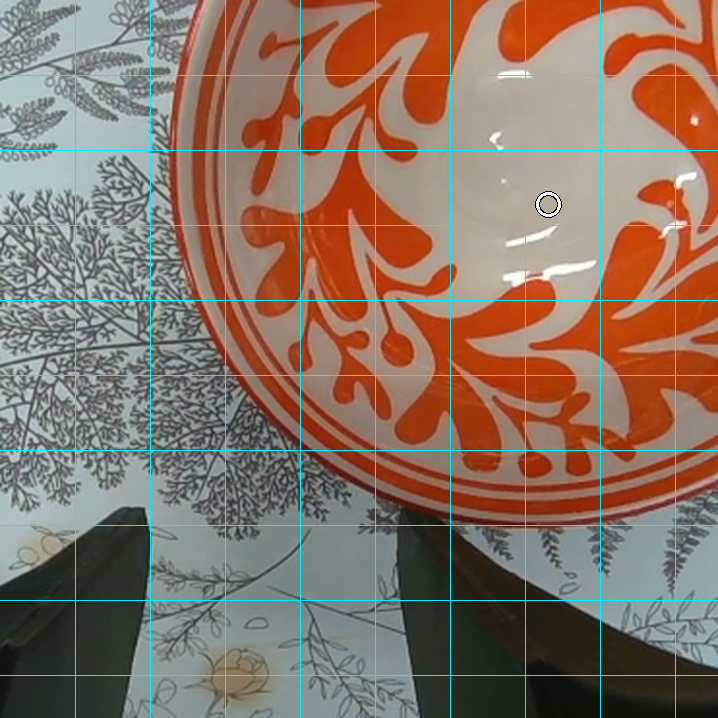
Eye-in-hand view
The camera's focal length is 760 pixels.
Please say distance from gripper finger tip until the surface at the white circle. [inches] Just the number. 3.3
